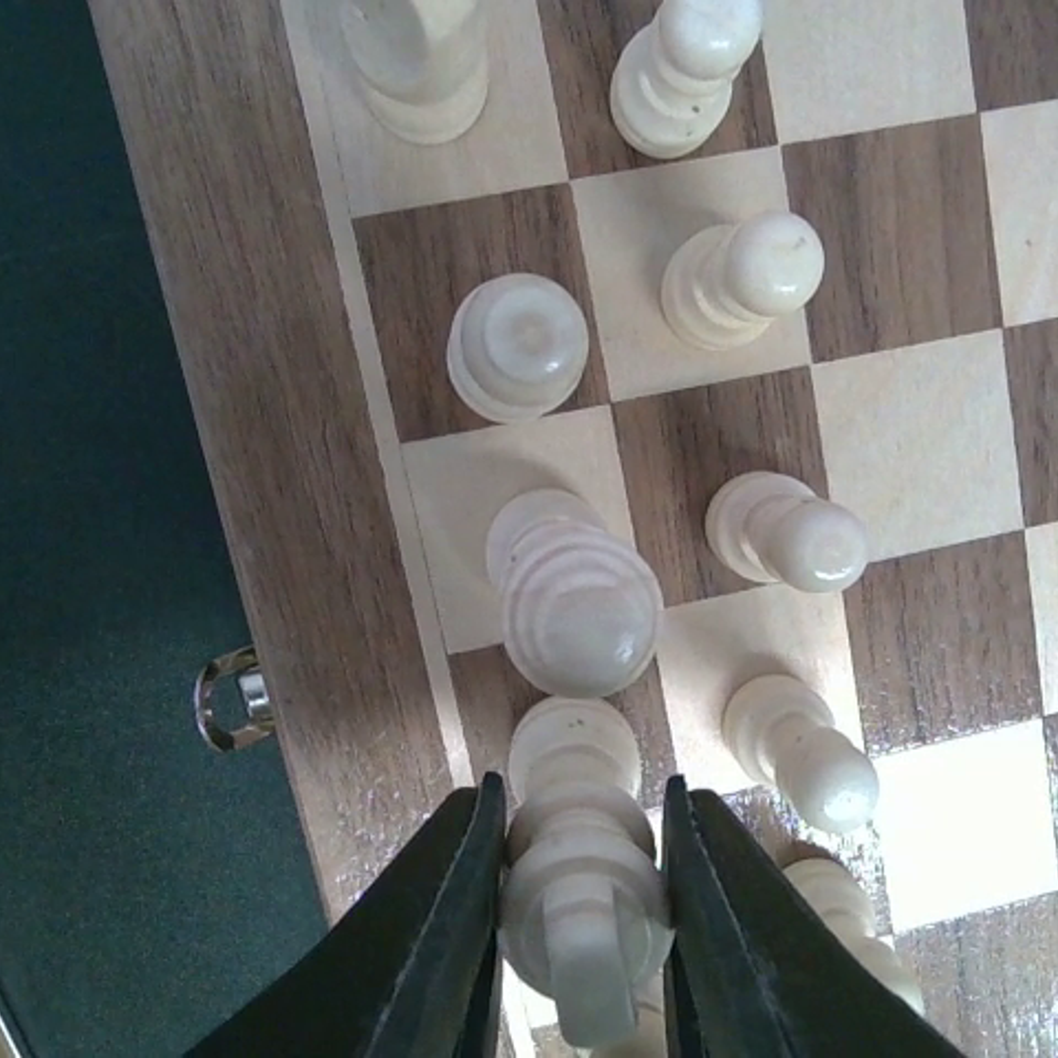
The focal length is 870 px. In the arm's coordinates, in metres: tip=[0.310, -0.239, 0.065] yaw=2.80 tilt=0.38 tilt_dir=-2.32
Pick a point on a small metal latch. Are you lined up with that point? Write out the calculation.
Small metal latch: pixel (241, 662)
Spot straight below the gripper: (585, 833)
Offset right in the picture: about -0.046 m
Offset up in the picture: about 0.010 m
Picture right, in the arm's axes = (cos(yaw), sin(yaw)) = (cos(2.80), sin(2.80)) = (-0.942, 0.335)
Picture up, in the arm's axes = (-sin(yaw), cos(yaw)) = (-0.335, -0.942)
Move = offset right * picture right + offset up * picture up = -0.046 * (-0.942, 0.335) + 0.010 * (-0.335, -0.942) = (0.040, -0.025) m
Target = tip + move = (0.310, -0.239) + (0.040, -0.025) = (0.350, -0.264) m
Length of the move = sqrt(0.040^2 + (-0.025)^2) = 0.047 m
Lined up (within 0.02 m)? 0.047 >= 0.02, so no
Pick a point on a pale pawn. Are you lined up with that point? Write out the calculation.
Pale pawn: pixel (737, 276)
Spot straight below the gripper: (585, 833)
Offset right in the picture: about 0.017 m
Offset up in the picture: about 0.061 m
Picture right, in the arm's axes = (cos(yaw), sin(yaw)) = (cos(2.80), sin(2.80)) = (-0.942, 0.335)
Picture up, in the arm's axes = (-sin(yaw), cos(yaw)) = (-0.335, -0.942)
Move = offset right * picture right + offset up * picture up = 0.017 * (-0.942, 0.335) + 0.061 * (-0.335, -0.942) = (-0.036, -0.052) m
Target = tip + move = (0.310, -0.239) + (-0.036, -0.052) = (0.274, -0.291) m
Length of the move = sqrt((-0.036)^2 + (-0.052)^2) = 0.063 m
Lined up (within 0.02 m)? 0.063 >= 0.02, so no
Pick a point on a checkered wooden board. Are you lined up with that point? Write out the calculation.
Checkered wooden board: pixel (1030, 364)
Spot straight below the gripper: (585, 833)
Offset right in the picture: about 0.071 m
Offset up in the picture: about 0.055 m
Picture right, in the arm's axes = (cos(yaw), sin(yaw)) = (cos(2.80), sin(2.80)) = (-0.942, 0.335)
Picture up, in the arm's axes = (-sin(yaw), cos(yaw)) = (-0.335, -0.942)
Move = offset right * picture right + offset up * picture up = 0.071 * (-0.942, 0.335) + 0.055 * (-0.335, -0.942) = (-0.085, -0.028) m
Target = tip + move = (0.310, -0.239) + (-0.085, -0.028) = (0.225, -0.267) m
Length of the move = sqrt((-0.085)^2 + (-0.028)^2) = 0.089 m
Lined up (within 0.02 m)? 0.089 >= 0.02, so no
